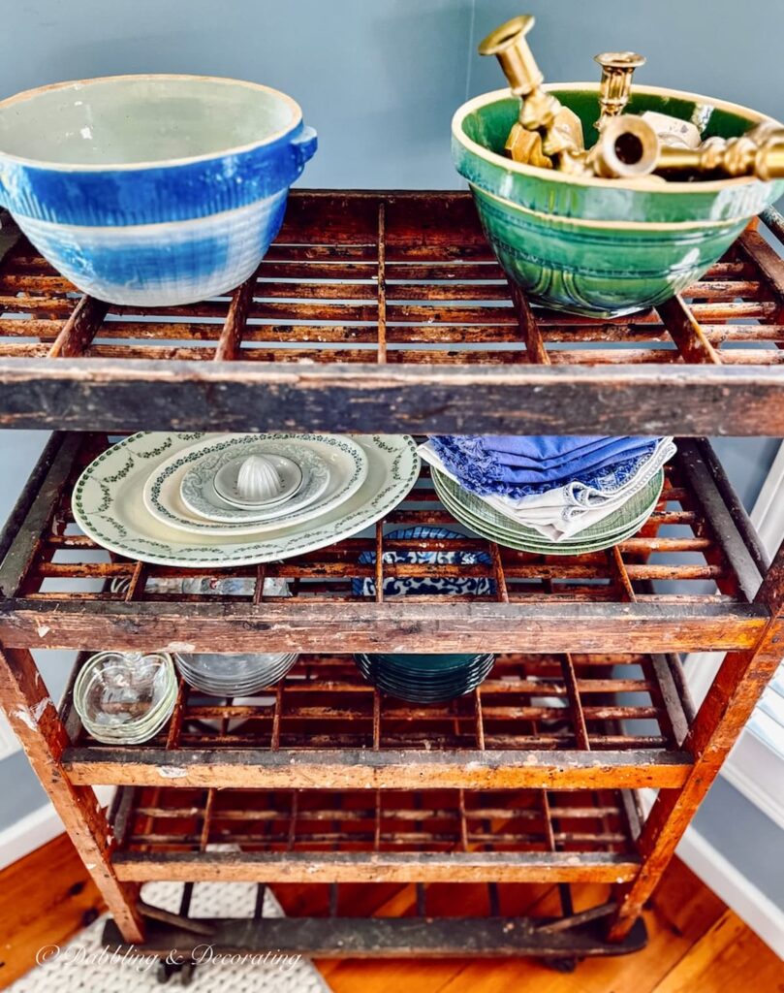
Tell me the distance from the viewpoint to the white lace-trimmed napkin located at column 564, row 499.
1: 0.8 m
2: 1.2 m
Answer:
2: 1.2 m
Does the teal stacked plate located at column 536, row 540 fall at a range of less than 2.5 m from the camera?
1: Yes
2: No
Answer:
1: Yes
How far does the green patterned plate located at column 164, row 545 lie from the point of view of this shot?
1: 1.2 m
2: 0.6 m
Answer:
1: 1.2 m
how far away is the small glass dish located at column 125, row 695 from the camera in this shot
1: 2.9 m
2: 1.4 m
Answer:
2: 1.4 m
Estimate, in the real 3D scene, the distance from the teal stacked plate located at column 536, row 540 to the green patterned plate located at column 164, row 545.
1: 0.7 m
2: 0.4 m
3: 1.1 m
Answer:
2: 0.4 m
